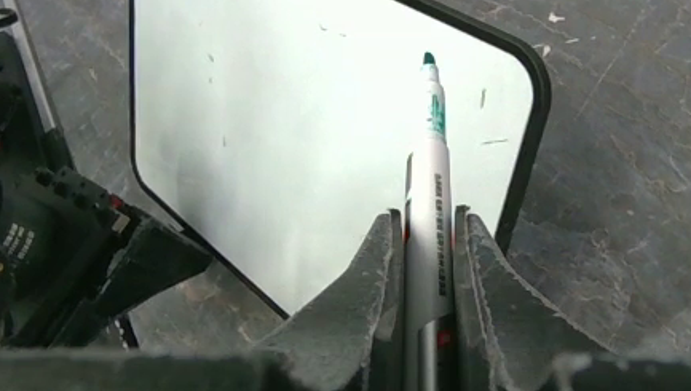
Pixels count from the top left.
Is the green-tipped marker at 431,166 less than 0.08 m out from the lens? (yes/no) No.
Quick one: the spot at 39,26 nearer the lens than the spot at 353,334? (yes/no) No.
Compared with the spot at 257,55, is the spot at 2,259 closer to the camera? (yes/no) Yes.
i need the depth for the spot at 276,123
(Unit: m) 0.367 m.
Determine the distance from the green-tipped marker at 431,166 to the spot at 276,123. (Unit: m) 0.225 m.
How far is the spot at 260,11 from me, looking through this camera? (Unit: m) 0.351 m.
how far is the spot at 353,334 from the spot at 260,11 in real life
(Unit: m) 0.291 m.
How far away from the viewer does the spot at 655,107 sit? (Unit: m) 0.381 m.
